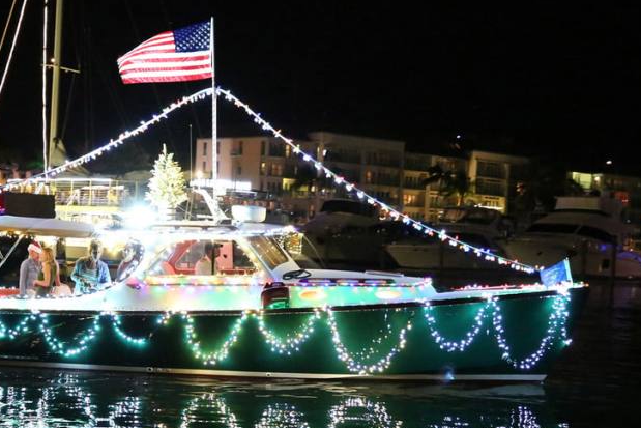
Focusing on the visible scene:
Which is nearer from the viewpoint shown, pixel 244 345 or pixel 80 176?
pixel 244 345

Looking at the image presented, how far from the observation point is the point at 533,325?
16.1 meters

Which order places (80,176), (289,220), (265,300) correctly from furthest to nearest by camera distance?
1. (80,176)
2. (289,220)
3. (265,300)

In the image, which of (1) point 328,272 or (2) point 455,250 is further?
(2) point 455,250

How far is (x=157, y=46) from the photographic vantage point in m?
18.6

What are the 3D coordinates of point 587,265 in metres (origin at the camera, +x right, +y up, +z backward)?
(13.29, -2.61, -52.91)

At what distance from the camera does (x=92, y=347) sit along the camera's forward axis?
52.5ft

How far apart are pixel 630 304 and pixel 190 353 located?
84.7ft

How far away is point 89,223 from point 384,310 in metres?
5.23

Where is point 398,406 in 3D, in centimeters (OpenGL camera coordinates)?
(108, -269, -1451)

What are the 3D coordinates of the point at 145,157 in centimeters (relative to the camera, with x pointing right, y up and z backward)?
(-1308, 428, -7730)

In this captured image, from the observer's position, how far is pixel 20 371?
53.0ft

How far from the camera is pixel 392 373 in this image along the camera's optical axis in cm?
1590

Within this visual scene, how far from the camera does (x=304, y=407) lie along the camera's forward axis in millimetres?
14159

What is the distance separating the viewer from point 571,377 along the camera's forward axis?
18532 mm

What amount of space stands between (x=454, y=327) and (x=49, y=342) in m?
6.27

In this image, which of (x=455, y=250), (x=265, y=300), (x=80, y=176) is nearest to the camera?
(x=265, y=300)

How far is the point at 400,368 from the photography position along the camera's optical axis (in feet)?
51.9

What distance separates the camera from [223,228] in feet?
53.0

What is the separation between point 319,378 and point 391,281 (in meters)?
1.88

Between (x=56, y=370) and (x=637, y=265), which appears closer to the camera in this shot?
(x=56, y=370)

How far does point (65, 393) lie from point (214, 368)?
2.43 meters

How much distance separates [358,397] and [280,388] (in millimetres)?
1255
